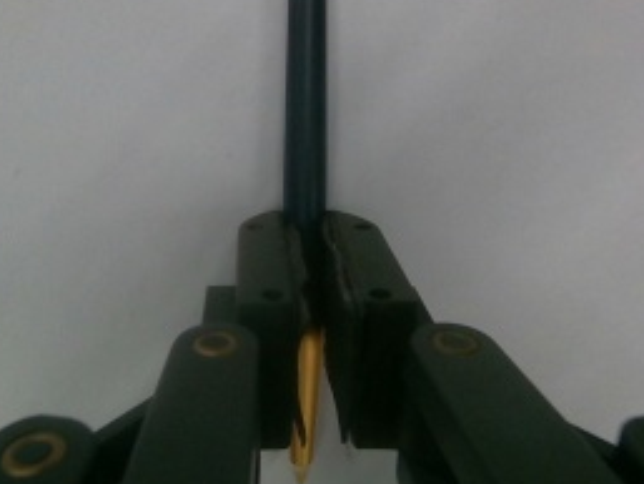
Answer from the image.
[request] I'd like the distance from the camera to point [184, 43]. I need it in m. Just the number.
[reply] 0.104
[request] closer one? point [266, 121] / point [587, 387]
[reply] point [266, 121]
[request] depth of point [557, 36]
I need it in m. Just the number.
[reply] 0.118
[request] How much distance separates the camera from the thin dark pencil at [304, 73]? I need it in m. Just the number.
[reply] 0.106
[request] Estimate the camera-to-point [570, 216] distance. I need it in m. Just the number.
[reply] 0.126
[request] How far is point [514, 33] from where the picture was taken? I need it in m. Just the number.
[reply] 0.117
